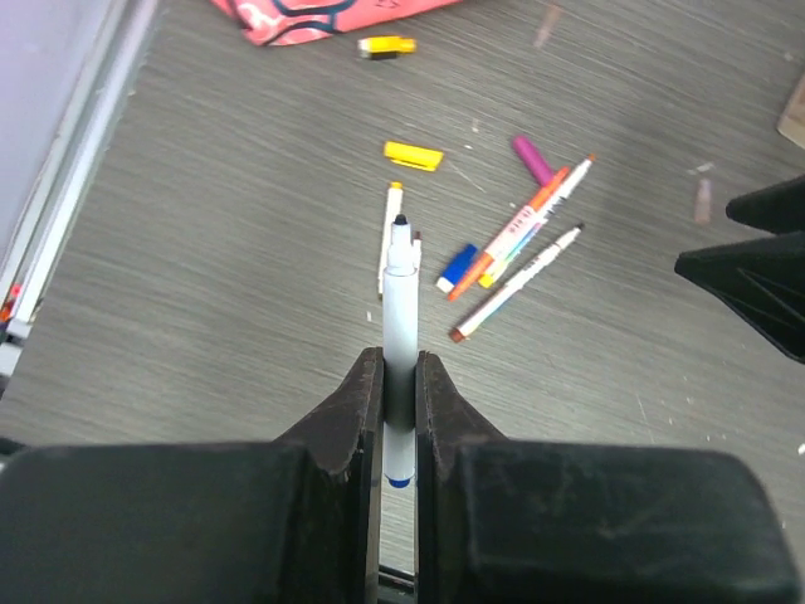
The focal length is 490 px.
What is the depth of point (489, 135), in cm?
37.7
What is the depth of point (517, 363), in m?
0.374
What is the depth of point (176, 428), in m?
0.350
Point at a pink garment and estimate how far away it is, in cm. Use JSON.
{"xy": [269, 22], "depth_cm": 32.9}
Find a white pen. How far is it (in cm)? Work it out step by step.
Location: (549, 254)
Opposite edges: (453, 339), (582, 224)
Span in pixels = √((582 - 453)² + (339 - 224)²) = 173 px
Actual span ≈ 13.4 cm
Distance = focal length · actual span / span in pixels = 490 · 13.4 / 173 = 38.0 cm
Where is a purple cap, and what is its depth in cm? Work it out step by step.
Location: (530, 154)
Opposite edges: (516, 136), (548, 181)
Span in pixels = √((548 - 516)² + (181 - 136)²) = 55 px
Actual span ≈ 4.2 cm
Distance = focal length · actual span / span in pixels = 490 · 4.2 / 55 = 37.4 cm
